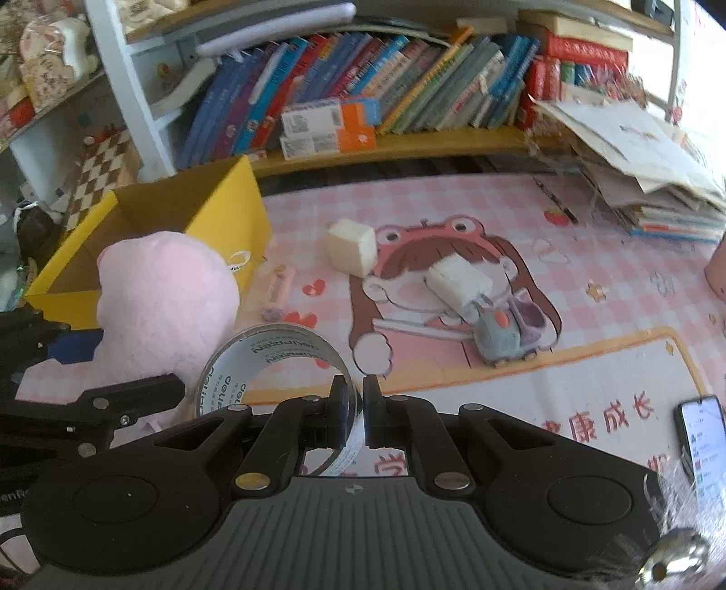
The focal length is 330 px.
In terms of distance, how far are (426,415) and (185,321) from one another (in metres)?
0.114

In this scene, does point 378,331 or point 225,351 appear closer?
point 225,351

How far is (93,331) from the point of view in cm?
14.5

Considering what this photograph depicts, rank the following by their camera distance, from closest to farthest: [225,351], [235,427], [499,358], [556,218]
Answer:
[235,427] → [225,351] → [499,358] → [556,218]

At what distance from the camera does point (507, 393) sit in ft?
0.805

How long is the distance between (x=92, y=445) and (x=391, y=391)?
21.8 cm

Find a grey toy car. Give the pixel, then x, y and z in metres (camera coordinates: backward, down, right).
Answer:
[498, 337], at (-0.243, 0.027, 0.114)

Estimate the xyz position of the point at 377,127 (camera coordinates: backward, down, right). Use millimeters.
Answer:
(-502, -287, 44)

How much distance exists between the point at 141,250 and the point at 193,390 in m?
0.073

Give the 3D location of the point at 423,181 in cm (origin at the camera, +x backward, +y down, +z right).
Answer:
(-47.2, -18.0, 10.8)

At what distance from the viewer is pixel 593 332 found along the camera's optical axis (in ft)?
0.870

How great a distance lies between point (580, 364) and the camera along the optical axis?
0.813ft

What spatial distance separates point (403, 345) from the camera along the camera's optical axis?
292 millimetres

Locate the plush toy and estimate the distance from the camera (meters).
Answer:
(164,299), 0.138 meters

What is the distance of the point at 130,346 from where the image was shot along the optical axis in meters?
0.130

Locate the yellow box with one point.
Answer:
[235,204]

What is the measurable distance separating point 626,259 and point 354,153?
41.5 cm

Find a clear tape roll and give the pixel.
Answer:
(272, 359)

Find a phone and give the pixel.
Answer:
[701, 435]

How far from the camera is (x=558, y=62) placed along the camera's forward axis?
1.381 feet

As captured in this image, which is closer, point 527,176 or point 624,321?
point 624,321

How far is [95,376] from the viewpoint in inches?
5.30
